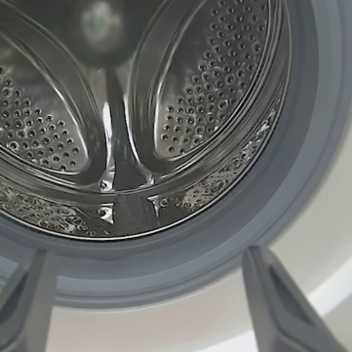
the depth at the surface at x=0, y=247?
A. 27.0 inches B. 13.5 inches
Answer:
B.
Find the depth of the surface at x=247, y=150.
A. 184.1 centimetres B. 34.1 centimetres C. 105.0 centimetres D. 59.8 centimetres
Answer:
B.
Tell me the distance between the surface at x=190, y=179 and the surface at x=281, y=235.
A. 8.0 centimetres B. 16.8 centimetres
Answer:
A.
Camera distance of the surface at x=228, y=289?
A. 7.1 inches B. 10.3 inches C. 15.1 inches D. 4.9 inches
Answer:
C.
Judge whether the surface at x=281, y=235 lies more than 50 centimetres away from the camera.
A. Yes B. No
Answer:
B.
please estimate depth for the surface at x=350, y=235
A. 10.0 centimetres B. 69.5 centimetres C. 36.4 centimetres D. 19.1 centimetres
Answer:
C.
